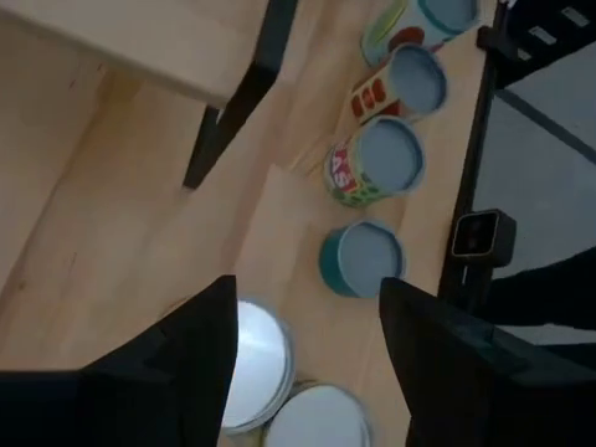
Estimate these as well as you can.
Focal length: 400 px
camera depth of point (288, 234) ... 0.336 m
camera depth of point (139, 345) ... 0.064 m
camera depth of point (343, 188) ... 0.343 m
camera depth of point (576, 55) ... 2.107 m
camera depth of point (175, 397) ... 0.057 m
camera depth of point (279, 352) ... 0.219 m
